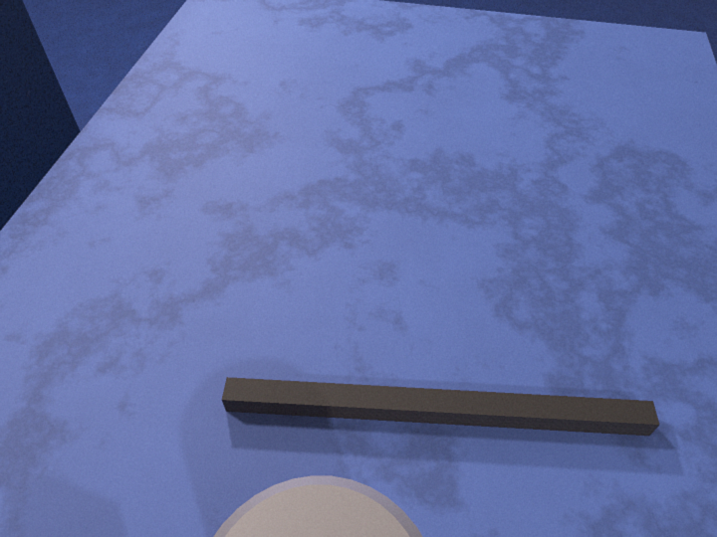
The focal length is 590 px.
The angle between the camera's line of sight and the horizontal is 50 degrees.
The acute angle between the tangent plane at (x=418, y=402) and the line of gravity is 90 degrees.
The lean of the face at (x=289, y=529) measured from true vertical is 90 degrees.
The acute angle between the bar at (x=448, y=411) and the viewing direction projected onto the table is 87 degrees.
